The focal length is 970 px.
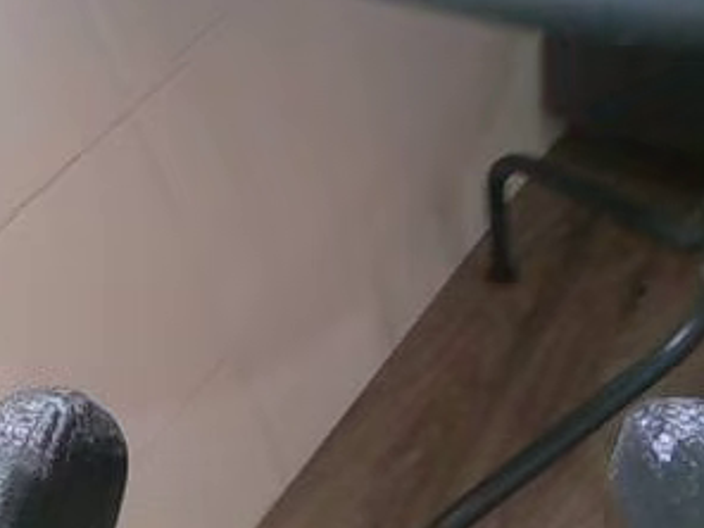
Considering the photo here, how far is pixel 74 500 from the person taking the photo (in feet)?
0.274

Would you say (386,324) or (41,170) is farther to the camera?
(386,324)

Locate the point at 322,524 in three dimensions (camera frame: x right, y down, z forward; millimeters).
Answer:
(-28, 237, 861)

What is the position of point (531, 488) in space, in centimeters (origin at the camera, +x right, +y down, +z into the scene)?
(15.7, 20.0, 85.1)

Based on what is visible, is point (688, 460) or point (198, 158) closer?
point (688, 460)

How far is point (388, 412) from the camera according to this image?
92.8 cm

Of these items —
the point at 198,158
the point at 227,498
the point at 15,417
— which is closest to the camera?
the point at 15,417

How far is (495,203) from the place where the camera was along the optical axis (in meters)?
0.957

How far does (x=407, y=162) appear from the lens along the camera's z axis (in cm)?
88.7

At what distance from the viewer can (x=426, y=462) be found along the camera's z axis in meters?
0.885

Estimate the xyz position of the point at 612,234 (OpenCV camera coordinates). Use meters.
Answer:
(0.271, -0.029, 1.032)

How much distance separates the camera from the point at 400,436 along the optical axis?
2.978 feet

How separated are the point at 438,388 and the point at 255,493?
0.206 m

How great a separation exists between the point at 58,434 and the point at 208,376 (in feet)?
2.232

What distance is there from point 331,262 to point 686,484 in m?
0.755

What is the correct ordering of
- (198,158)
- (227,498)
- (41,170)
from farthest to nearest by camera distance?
(227,498)
(198,158)
(41,170)

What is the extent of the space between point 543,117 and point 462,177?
16.4 cm

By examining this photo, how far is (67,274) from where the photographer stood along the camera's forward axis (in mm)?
591

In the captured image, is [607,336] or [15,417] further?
[607,336]

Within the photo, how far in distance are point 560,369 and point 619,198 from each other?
20.4 cm

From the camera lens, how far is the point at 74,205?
58.1 centimetres

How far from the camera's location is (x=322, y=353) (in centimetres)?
87.4

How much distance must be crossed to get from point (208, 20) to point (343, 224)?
254mm
